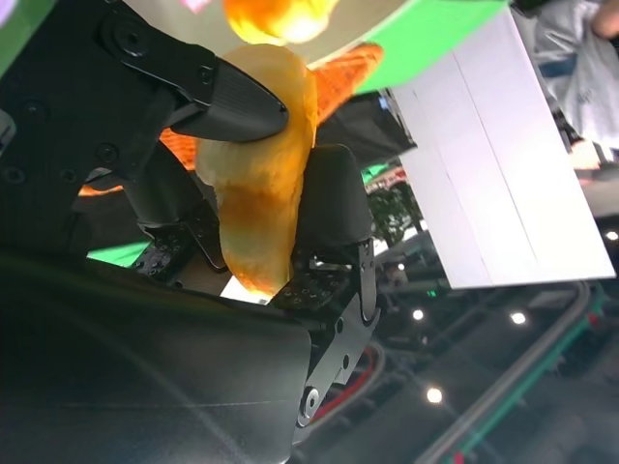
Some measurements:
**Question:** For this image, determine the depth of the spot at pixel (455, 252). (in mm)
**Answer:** Looks like 2612 mm.

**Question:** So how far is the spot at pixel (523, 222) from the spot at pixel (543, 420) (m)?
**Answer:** It's about 1.557 m.

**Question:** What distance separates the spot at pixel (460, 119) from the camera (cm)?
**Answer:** Somewhere near 227.9 cm.

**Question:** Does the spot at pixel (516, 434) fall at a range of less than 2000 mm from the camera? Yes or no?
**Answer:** No.

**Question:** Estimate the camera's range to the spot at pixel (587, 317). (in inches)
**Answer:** About 131.9 in.

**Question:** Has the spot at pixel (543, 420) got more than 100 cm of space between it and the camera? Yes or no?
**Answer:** Yes.

